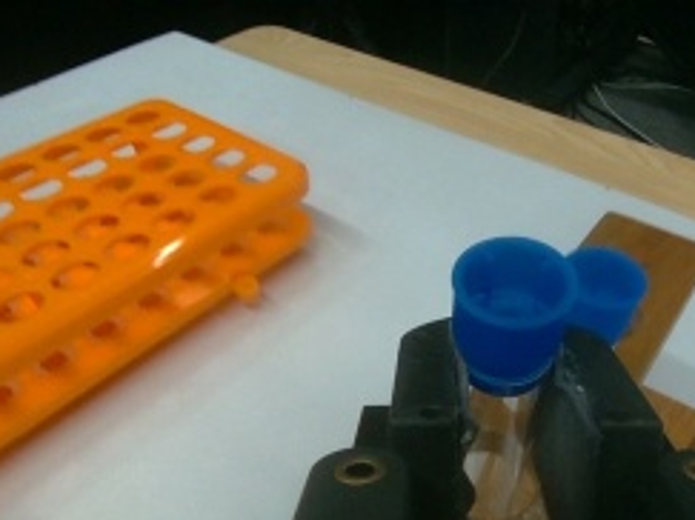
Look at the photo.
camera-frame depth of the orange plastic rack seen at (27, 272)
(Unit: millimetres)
234
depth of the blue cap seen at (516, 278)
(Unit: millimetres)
74
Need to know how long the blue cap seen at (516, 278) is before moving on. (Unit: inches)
0.8
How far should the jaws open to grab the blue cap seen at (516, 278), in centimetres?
1.3
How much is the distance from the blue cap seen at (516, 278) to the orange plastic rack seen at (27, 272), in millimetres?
230
